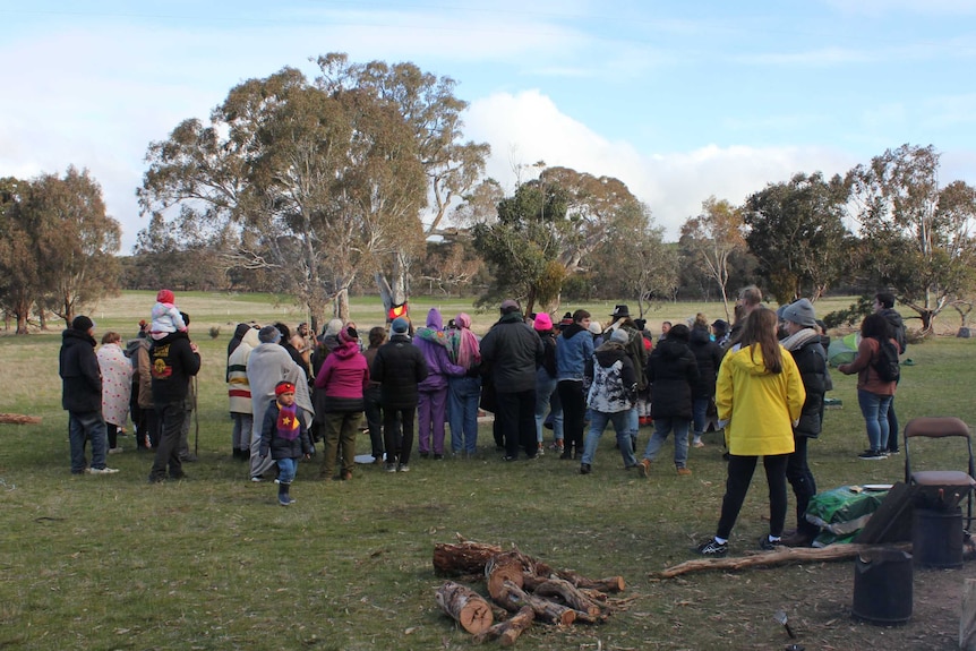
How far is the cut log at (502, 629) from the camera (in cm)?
483.2
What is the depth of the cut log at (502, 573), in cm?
531.2
